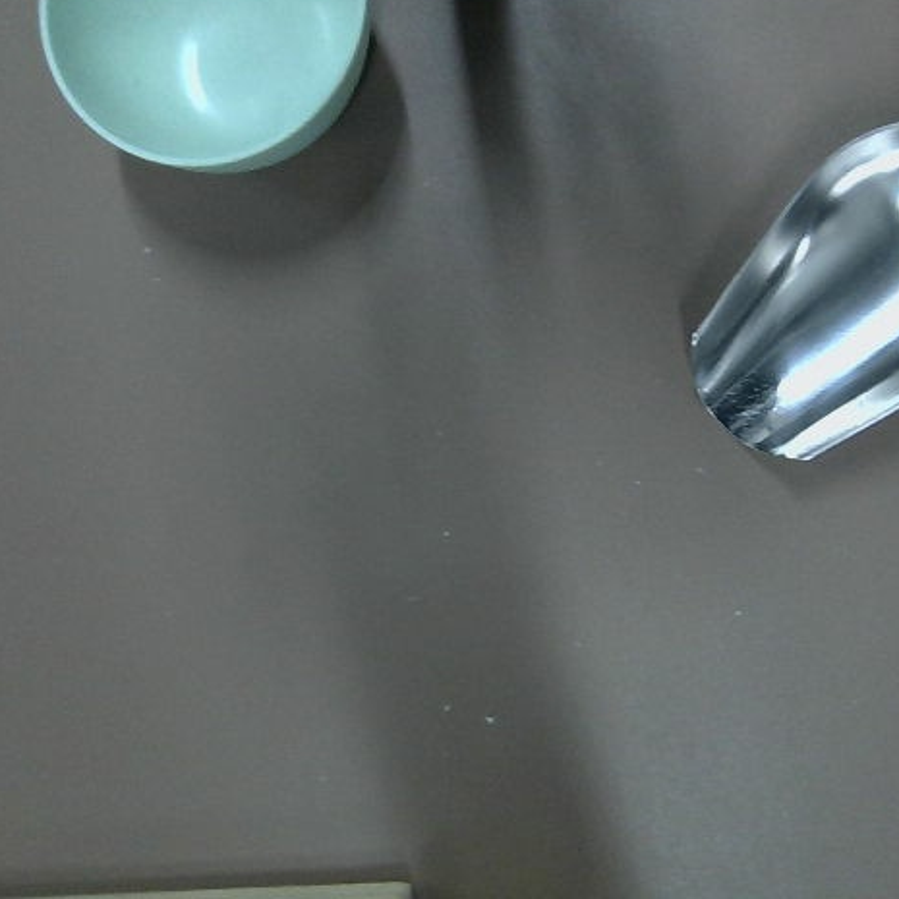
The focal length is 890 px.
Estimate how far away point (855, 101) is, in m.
0.383
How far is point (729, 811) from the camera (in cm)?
37.9
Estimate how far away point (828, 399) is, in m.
0.362
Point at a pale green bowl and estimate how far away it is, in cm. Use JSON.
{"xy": [196, 68], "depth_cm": 39.8}
